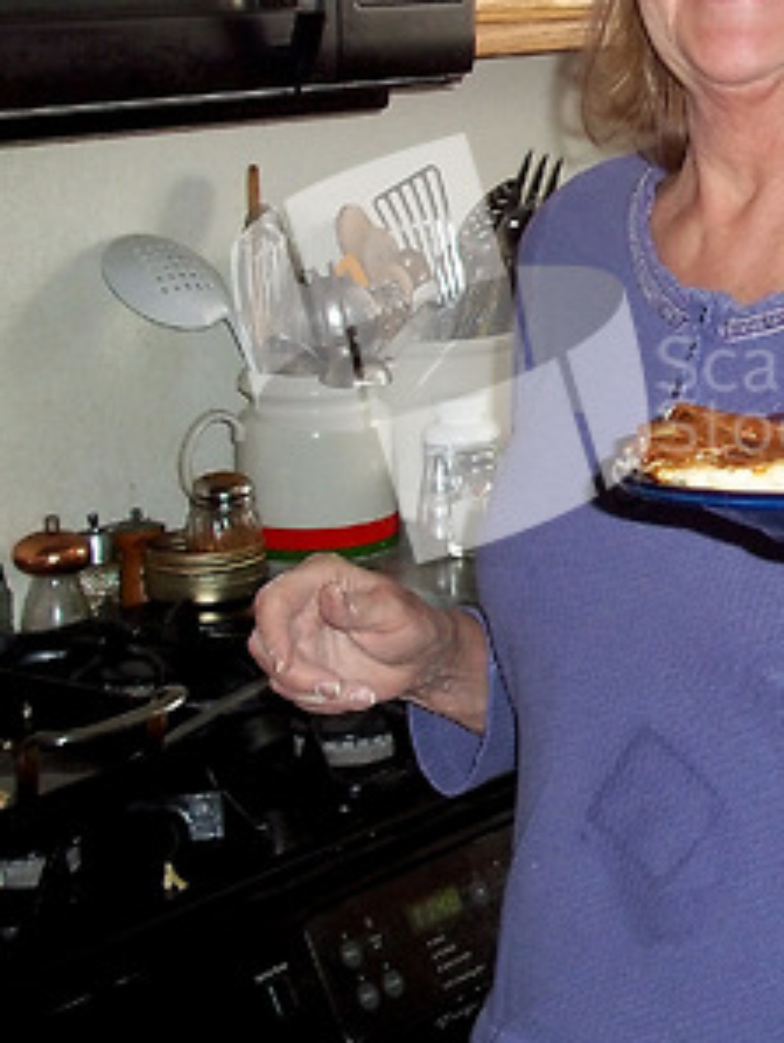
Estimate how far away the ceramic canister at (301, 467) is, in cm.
196.0
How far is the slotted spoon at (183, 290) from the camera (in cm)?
193.8
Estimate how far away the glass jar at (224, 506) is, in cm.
186.8
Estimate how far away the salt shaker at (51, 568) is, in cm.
184.3
